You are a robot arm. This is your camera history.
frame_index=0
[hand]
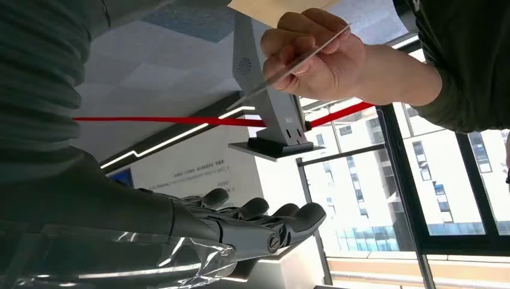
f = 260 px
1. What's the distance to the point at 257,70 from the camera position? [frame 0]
4.0 feet
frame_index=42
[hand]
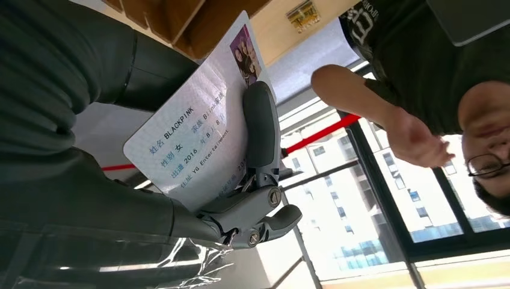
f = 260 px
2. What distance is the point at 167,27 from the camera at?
0.9 feet
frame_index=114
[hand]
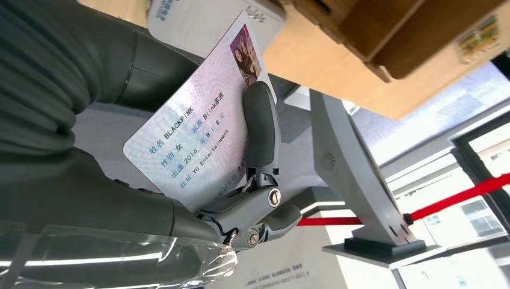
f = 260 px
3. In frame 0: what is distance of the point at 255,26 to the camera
4.0 feet
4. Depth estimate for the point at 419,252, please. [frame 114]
3.6 feet
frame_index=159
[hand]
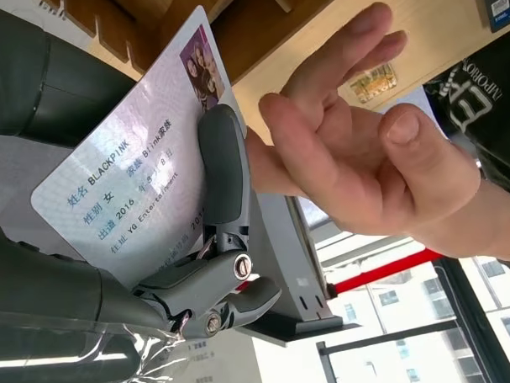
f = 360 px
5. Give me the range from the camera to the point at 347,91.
1.7 feet
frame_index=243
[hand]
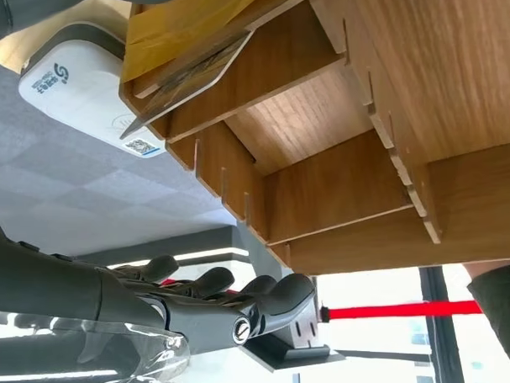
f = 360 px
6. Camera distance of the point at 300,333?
4.1 feet
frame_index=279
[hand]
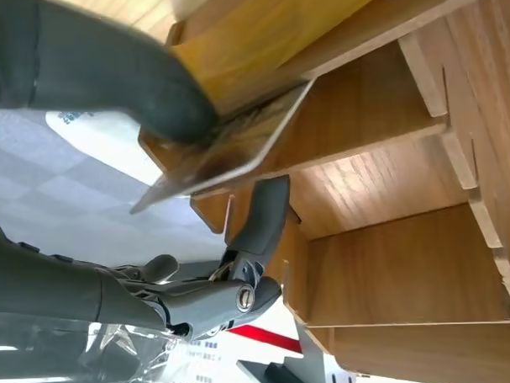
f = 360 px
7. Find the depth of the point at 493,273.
0.5 feet
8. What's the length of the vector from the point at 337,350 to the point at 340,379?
3.6 feet
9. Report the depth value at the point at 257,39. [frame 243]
0.6 feet
